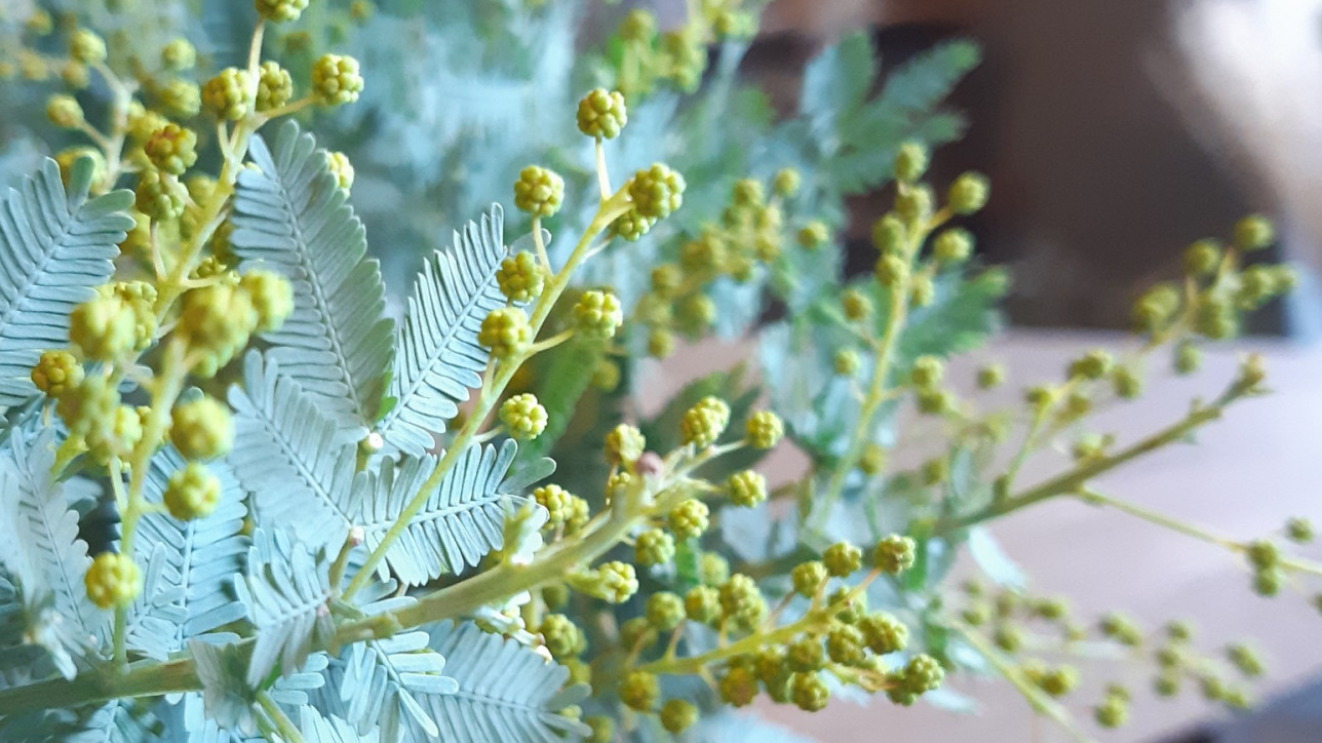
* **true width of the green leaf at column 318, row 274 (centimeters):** 1.0
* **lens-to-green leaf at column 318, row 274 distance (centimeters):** 13.6
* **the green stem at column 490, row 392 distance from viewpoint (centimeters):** 13.5
